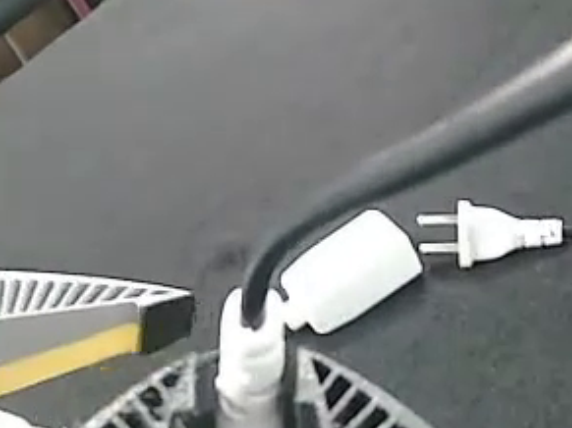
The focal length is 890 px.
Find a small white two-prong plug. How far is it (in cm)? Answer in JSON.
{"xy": [488, 232], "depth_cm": 34.2}
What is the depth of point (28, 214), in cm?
52.7
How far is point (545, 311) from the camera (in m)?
0.32
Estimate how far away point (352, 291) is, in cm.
34.5
